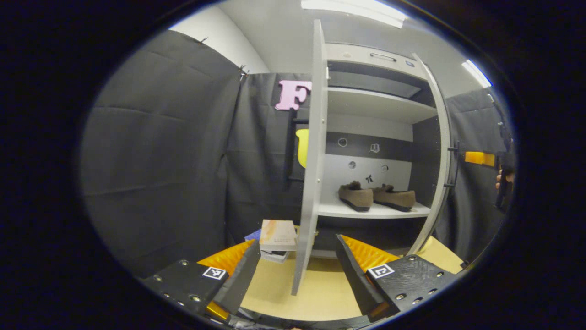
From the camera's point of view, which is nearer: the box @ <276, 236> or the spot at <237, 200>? box @ <276, 236>
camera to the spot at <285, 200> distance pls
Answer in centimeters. 100.3
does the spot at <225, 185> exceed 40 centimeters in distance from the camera yep
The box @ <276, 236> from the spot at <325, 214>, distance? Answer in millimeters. 417
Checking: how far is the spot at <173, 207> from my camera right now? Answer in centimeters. 57.4
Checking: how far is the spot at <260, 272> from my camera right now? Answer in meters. 0.572
